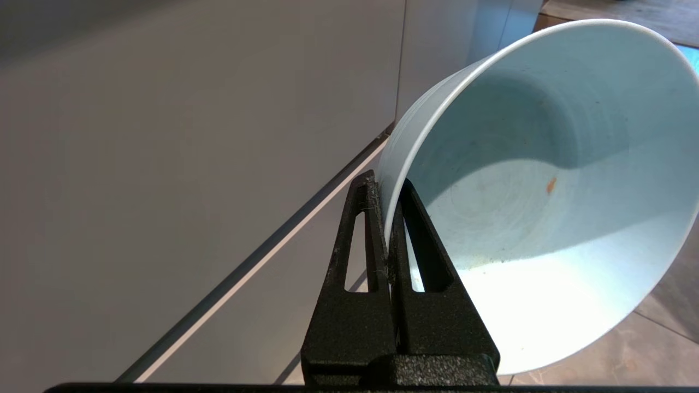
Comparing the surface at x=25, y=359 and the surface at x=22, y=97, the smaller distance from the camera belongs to the surface at x=22, y=97.
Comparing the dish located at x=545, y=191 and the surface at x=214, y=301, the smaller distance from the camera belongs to the dish located at x=545, y=191.
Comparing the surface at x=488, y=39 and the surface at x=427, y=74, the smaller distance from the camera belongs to the surface at x=427, y=74.
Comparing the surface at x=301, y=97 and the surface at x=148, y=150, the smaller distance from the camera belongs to the surface at x=148, y=150.
